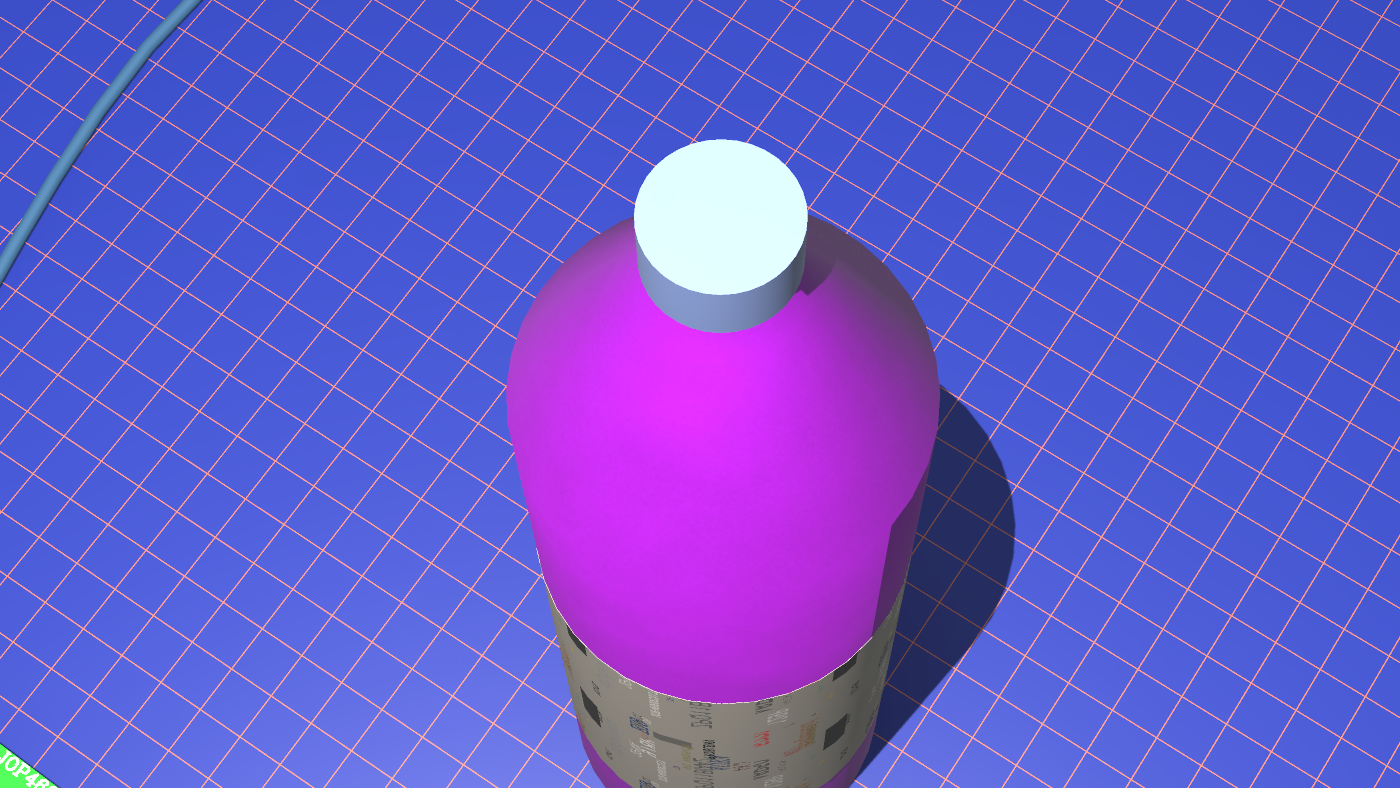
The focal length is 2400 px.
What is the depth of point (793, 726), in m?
0.57
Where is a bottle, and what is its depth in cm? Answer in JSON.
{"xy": [724, 477], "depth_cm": 45.0}
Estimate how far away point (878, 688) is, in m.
0.62
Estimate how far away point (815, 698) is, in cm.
55.7
